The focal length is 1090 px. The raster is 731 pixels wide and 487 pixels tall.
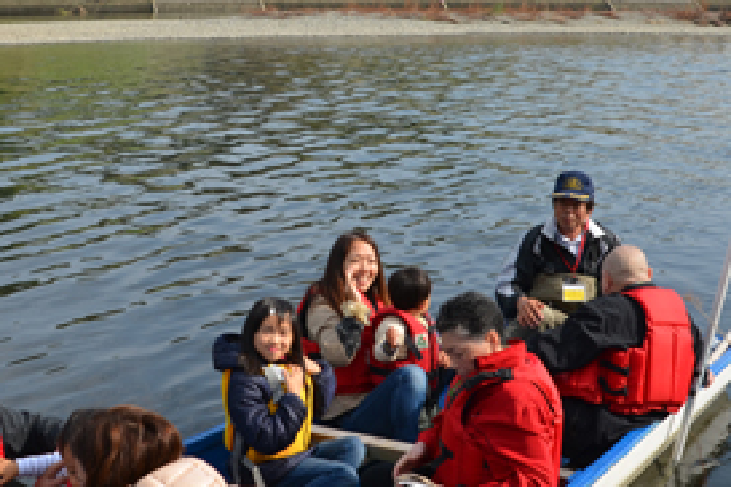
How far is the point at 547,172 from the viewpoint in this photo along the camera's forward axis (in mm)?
18876

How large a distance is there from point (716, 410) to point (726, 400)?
13.0 inches

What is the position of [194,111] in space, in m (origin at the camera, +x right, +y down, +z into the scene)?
(-4.02, -3.11, 25.63)

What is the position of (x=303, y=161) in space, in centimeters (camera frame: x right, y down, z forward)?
(-111, -147, 1962)

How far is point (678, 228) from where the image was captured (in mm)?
15109

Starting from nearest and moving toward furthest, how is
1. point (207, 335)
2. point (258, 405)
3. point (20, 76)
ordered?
1. point (258, 405)
2. point (207, 335)
3. point (20, 76)

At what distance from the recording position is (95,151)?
67.5 ft

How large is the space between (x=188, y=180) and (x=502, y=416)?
43.6ft

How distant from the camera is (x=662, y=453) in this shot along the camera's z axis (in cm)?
798

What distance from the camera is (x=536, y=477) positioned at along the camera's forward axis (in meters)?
5.60

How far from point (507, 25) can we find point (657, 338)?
47.7 m

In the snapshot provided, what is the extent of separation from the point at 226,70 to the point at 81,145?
1361 cm

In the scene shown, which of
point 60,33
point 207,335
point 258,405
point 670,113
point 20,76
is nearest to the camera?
point 258,405

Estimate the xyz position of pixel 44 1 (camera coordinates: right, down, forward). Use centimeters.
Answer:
(-1590, -1199, 5395)

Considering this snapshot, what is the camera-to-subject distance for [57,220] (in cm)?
1529

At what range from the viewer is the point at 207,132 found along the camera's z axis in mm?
22654

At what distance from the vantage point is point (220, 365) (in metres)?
6.11

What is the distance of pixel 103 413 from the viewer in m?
3.52

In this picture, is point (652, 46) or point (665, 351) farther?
point (652, 46)

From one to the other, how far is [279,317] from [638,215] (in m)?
10.9

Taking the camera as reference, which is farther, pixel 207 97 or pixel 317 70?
pixel 317 70

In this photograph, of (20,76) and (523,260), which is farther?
(20,76)

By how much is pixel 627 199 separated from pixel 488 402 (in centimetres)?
1218
